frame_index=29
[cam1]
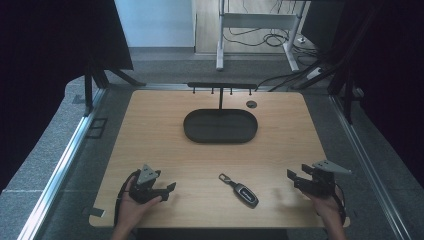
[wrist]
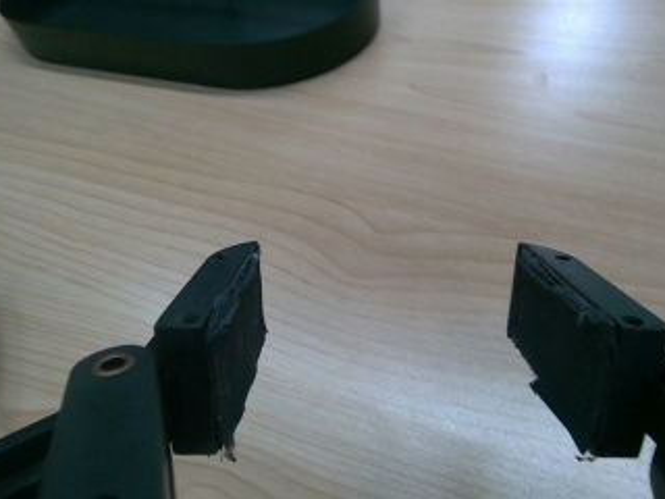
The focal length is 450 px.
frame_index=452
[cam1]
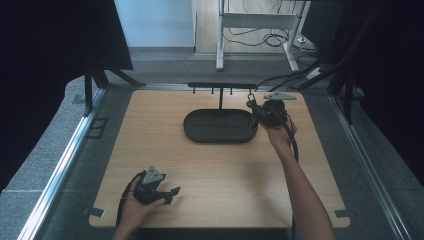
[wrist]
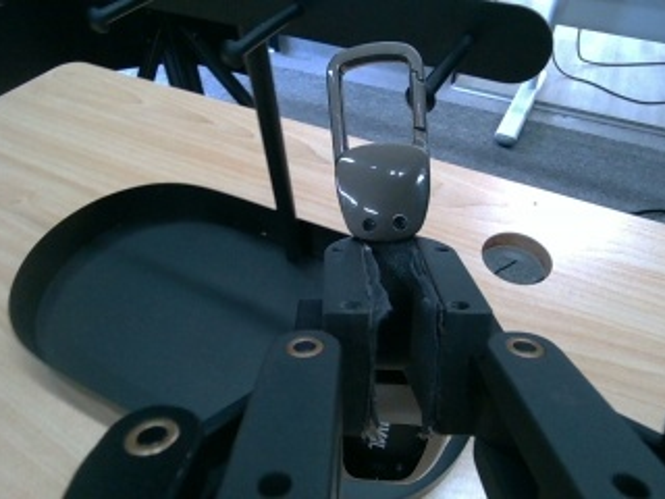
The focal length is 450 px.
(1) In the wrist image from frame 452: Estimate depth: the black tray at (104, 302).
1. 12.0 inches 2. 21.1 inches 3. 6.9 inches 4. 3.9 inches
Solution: 1. 12.0 inches
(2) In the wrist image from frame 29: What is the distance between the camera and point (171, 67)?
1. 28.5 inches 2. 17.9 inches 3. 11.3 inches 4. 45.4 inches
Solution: 3. 11.3 inches
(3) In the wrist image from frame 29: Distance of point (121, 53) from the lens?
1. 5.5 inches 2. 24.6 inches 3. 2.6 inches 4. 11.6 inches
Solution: 4. 11.6 inches
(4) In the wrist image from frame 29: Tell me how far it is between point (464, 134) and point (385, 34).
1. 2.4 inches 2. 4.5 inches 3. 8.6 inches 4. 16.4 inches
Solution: 2. 4.5 inches
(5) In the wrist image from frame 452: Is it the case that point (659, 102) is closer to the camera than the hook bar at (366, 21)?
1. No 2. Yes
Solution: 1. No
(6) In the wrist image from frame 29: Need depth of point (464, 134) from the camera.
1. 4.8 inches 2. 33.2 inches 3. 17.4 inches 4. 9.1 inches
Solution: 4. 9.1 inches
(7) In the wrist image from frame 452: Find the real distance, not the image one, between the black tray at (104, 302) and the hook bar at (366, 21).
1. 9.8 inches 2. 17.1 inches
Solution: 1. 9.8 inches
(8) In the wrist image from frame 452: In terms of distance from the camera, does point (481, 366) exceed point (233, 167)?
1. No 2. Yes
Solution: 1. No
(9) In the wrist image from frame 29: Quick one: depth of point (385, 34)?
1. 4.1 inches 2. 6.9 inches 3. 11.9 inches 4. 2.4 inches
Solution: 3. 11.9 inches
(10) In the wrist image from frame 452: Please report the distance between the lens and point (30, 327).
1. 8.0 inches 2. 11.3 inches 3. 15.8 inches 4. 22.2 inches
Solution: 2. 11.3 inches
